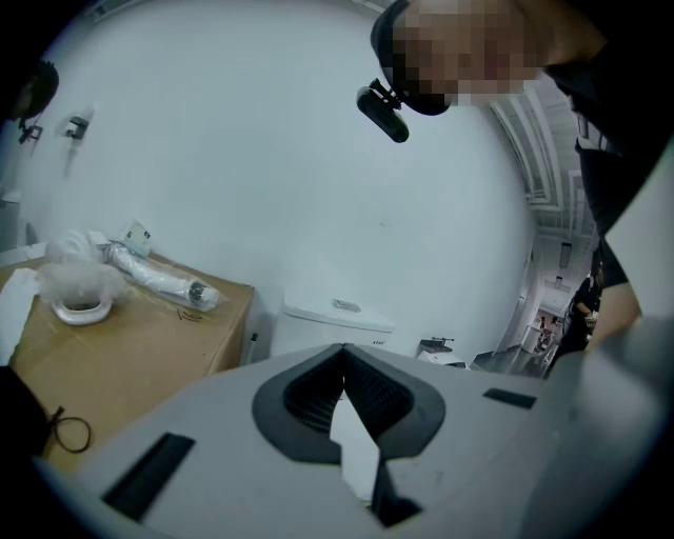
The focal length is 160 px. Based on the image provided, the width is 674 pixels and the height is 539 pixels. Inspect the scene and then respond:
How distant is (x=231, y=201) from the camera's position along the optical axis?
441 millimetres

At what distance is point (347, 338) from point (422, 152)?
89.5cm

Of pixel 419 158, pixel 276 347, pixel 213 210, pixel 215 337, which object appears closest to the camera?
pixel 215 337

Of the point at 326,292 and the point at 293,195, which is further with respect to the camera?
the point at 326,292

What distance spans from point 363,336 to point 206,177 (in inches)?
28.43

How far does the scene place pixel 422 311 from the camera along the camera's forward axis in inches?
31.86

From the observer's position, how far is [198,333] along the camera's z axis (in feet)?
0.771

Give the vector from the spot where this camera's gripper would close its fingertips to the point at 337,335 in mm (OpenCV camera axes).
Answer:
(-12, 131, 303)

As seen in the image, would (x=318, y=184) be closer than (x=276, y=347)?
No

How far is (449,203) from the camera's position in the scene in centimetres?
74.0

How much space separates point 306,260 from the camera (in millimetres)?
559

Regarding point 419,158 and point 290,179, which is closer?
point 290,179

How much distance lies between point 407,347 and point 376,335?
21.10 inches

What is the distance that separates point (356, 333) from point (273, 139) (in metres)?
0.693

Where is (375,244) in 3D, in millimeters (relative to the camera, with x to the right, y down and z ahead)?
(149, -95, 636)

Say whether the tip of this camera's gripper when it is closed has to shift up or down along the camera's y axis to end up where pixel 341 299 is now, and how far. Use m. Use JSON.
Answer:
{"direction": "down", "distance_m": 0.074}

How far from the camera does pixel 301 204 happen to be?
20.44 inches

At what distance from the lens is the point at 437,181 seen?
2.263 feet

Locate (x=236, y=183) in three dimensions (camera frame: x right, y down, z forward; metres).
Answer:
(-0.339, -0.279, 0.436)

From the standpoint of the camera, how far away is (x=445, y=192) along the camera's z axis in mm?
721

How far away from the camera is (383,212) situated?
2.042 ft

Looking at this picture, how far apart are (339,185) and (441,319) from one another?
0.976 metres

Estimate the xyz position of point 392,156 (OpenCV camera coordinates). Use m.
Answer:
(0.231, -0.486, 0.588)

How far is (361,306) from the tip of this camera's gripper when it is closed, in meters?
0.421

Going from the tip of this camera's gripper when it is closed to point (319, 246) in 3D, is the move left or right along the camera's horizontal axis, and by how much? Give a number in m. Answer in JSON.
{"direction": "left", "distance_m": 0.078}

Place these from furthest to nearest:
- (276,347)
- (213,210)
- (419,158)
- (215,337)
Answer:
(419,158), (213,210), (276,347), (215,337)

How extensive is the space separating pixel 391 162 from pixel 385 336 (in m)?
0.687
